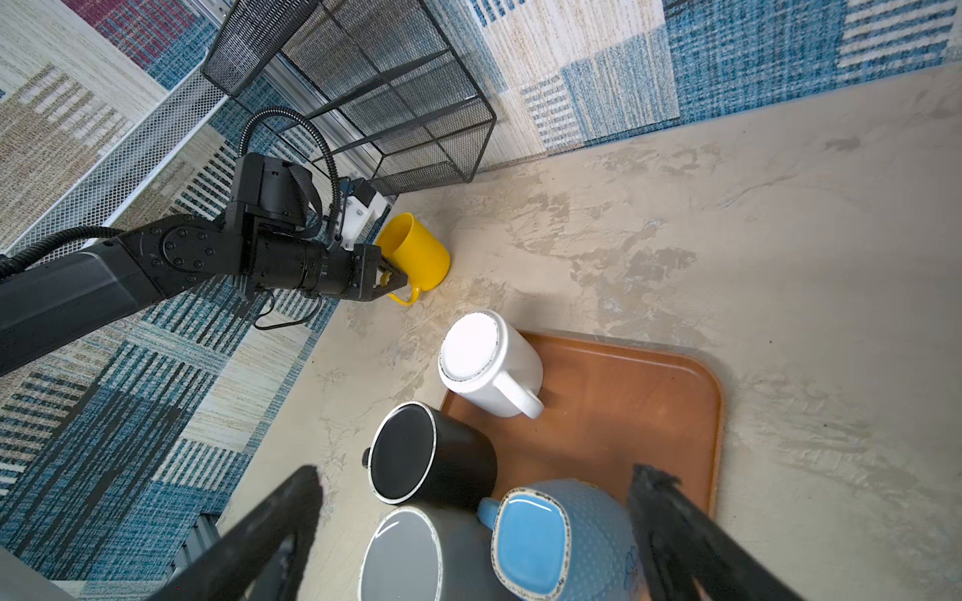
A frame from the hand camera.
Of the yellow mug located at (x=416, y=252) and the orange tray located at (x=624, y=396), the one closer to the gripper's fingertips is the orange tray.
